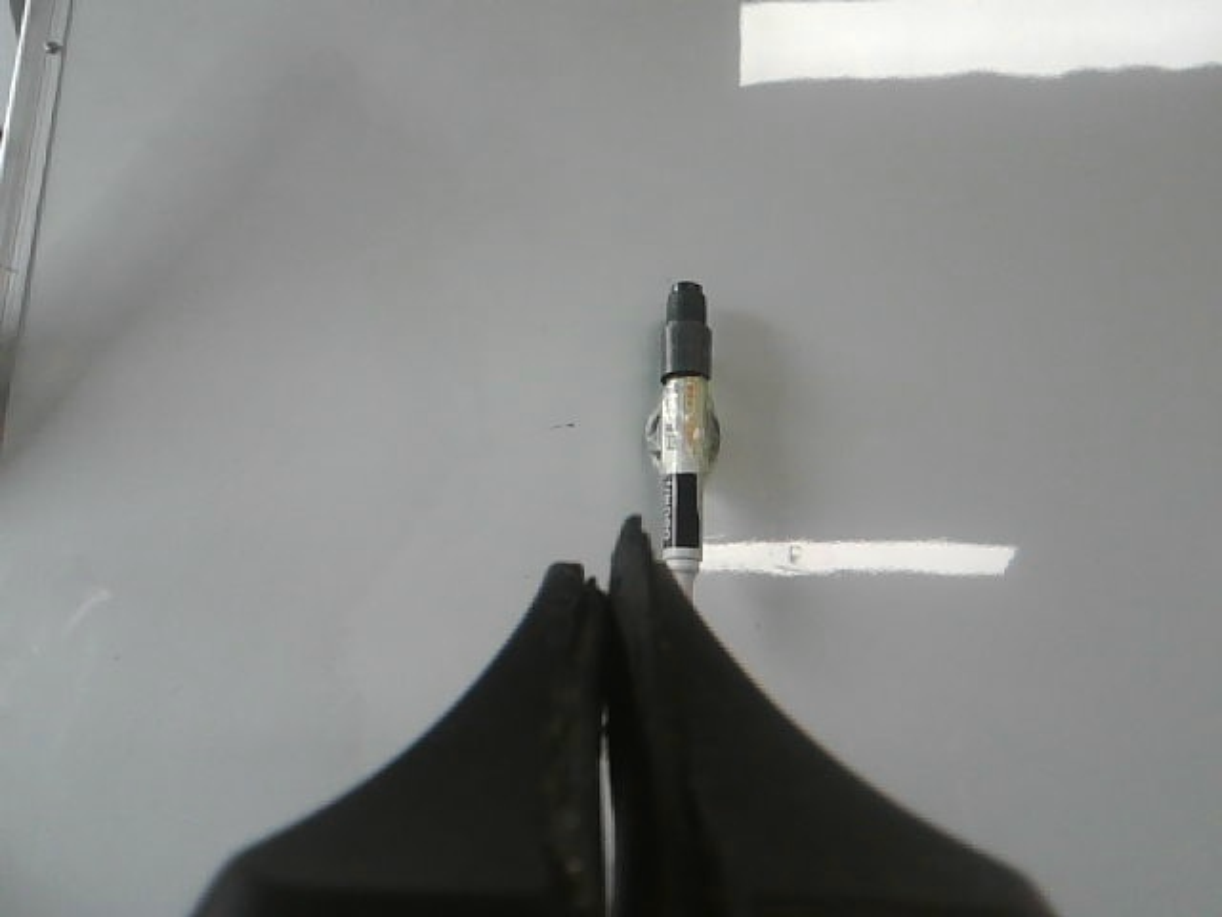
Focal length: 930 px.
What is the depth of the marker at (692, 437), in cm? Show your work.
Physical span ≈ 3.1 cm
Endpoints: (646, 437), (720, 437)
Apparent span = 720 - 646 = 74 px
Distance from the camera = focal length · physical span / apparent span = 930 · 3.1 / 74 = 39.0 cm
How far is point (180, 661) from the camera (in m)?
0.37
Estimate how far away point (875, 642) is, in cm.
36.4
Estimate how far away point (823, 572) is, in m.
0.37
